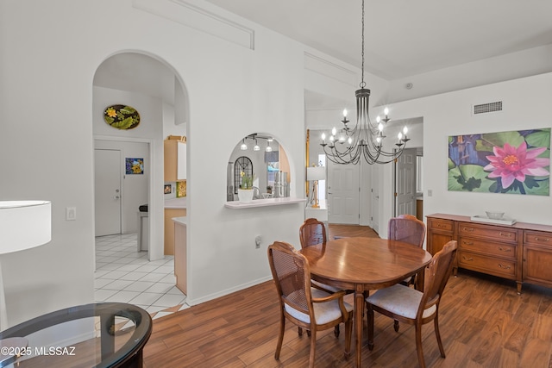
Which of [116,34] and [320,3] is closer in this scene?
[116,34]

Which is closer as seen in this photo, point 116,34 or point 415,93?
point 116,34

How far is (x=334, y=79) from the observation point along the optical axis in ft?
15.2

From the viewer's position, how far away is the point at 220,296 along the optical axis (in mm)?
3262

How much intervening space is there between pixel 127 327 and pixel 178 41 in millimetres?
2697

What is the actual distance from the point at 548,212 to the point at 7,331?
5391 mm

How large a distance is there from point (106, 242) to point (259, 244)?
4031mm

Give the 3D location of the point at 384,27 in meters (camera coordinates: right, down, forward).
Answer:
(1.40, -2.03, 3.59)

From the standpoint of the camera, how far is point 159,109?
481 centimetres

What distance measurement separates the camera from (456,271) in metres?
3.98

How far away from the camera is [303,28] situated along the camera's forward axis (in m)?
3.65

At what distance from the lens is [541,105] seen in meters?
3.66

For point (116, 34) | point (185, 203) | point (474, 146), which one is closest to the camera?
point (116, 34)

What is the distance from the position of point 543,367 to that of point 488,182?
2.72 m

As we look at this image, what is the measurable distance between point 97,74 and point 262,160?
5.41 m

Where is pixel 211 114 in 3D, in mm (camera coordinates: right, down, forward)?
(-731, -795, 3156)

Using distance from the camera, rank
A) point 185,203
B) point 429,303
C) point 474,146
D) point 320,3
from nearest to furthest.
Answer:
point 429,303
point 320,3
point 474,146
point 185,203

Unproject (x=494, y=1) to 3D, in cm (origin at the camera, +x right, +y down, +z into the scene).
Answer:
(241, -202, 306)

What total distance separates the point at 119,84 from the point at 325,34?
3.24m

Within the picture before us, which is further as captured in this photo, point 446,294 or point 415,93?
point 415,93

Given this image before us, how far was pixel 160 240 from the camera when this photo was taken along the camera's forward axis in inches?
184

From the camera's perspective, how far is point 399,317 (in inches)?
80.8

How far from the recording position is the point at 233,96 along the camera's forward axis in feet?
11.0
